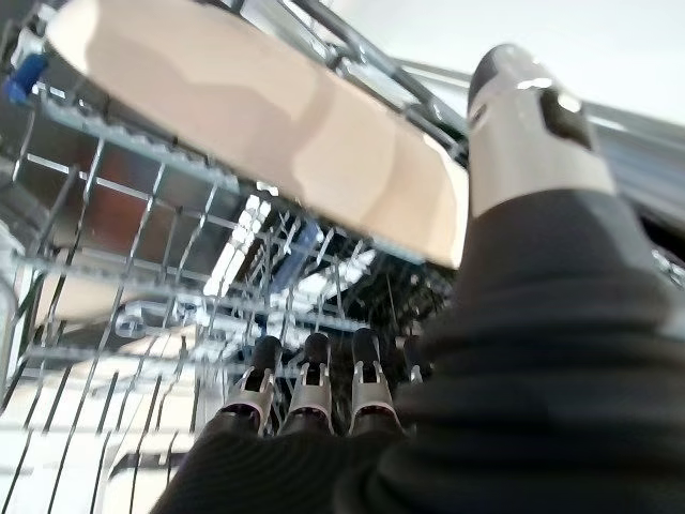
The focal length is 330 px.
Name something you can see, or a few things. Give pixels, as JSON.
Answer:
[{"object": "dishwasher rack", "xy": [127, 278]}, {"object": "beige plate", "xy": [267, 139]}]

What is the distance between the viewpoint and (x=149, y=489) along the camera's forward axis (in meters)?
0.393
